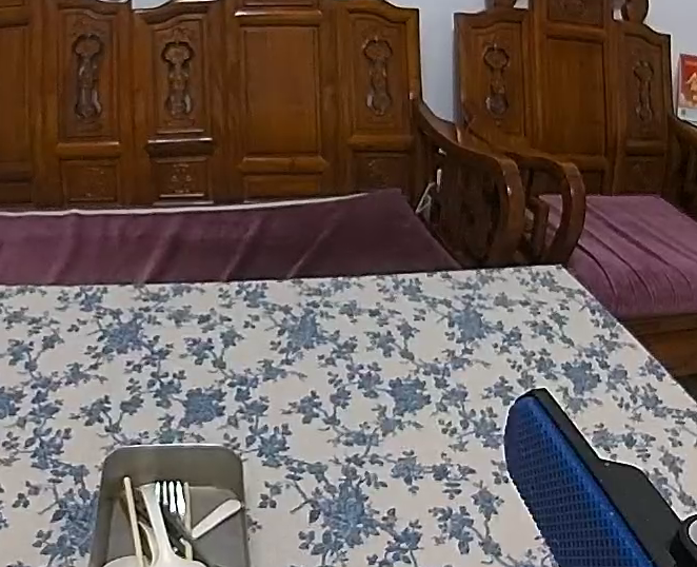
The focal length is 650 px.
[request] Is the spot at (365, 509) set back farther from the camera than the spot at (495, 253)? Answer yes or no.
[reply] No.
[request] I need to know: is the spot at (374, 482) nearer the camera than the spot at (55, 371) is? Answer yes or no.
[reply] Yes.
[request] How far is the spot at (142, 52) from me, looking through this camera in centimeters? Leave out the unit.
[reply] 140.0
